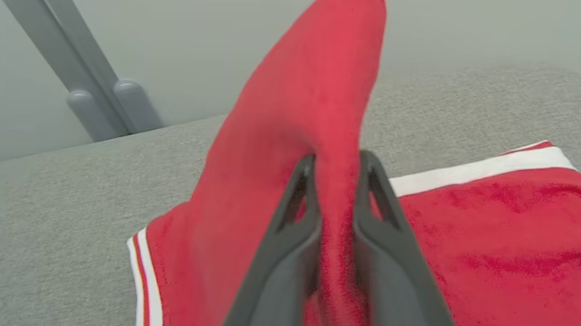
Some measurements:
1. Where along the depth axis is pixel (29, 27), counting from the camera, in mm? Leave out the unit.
578
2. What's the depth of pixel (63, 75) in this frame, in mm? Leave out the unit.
641
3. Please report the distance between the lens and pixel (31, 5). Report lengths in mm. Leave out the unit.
555
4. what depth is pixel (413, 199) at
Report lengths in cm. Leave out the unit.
25.3
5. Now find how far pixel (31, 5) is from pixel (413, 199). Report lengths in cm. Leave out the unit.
54.6
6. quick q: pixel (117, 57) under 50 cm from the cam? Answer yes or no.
no
